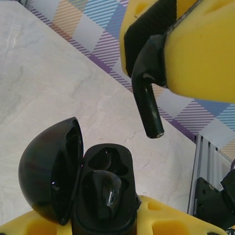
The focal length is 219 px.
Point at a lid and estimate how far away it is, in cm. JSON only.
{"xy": [49, 168], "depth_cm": 6.2}
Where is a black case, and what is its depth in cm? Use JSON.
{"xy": [106, 215], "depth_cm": 6.1}
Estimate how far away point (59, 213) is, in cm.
6.2
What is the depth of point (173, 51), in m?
0.049
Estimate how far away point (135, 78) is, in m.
0.065
